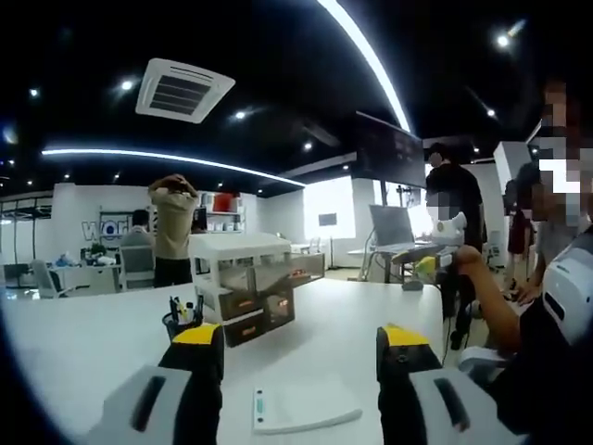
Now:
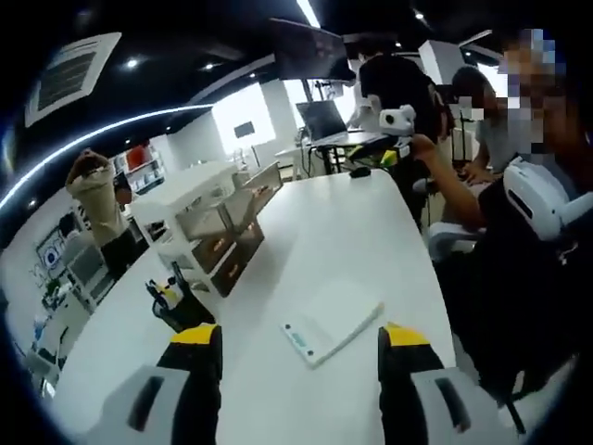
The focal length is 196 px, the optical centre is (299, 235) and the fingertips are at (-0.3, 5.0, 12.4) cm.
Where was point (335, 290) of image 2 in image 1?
[324, 384]
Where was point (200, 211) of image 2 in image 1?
[242, 269]
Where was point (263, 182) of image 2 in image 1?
[303, 266]
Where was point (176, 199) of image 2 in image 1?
[225, 249]
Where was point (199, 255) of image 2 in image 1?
[224, 302]
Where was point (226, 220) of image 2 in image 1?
[251, 282]
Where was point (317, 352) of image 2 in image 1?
[267, 422]
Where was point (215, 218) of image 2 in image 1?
[245, 276]
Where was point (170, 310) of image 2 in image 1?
[178, 324]
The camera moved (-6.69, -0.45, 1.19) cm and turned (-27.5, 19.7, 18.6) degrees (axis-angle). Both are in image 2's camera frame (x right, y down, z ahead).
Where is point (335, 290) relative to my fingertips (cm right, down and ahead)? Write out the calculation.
Match in image 1: (324, 384)
Lens distortion: too large to triangulate
Depth ≈ 32.0 cm
Right of the camera ≈ 6.1 cm
Down from the camera ≈ 9.4 cm
Offset = (right, down, depth) - fingertips = (6.1, 9.4, 32.0) - (-0.3, 5.0, 12.4) = (6.4, 4.4, 19.6) cm
Between the fingers? no
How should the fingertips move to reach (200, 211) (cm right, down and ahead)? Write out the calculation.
Match in image 1: (242, 269)
Lens distortion: too large to triangulate
Depth ≈ 25.9 cm
Right of the camera ≈ -14.5 cm
Down from the camera ≈ -3.4 cm
Offset = (right, down, depth) - fingertips = (-14.5, -3.4, 25.9) - (-0.3, 5.0, 12.4) = (-14.2, -8.4, 13.5) cm
Between the fingers? no
